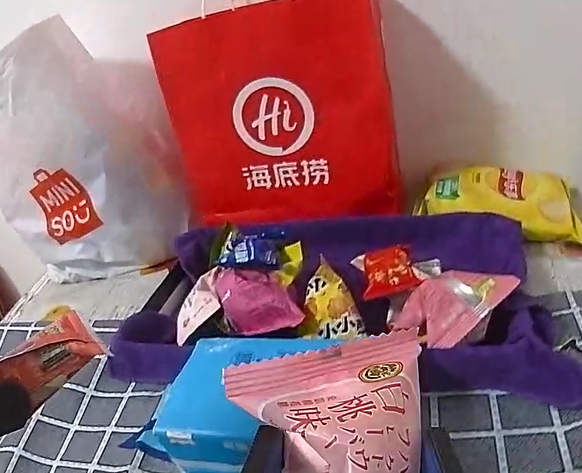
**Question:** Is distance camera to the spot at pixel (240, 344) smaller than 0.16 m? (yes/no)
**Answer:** No.

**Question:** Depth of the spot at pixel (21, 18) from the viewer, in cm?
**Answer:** ~55.4 cm.

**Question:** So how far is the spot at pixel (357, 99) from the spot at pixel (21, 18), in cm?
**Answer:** ~50.3 cm.

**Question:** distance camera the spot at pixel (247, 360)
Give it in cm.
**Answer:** ~30.0 cm.

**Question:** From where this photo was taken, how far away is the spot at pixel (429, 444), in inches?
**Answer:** ~3.8 in.

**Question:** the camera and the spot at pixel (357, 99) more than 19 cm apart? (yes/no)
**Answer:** Yes.

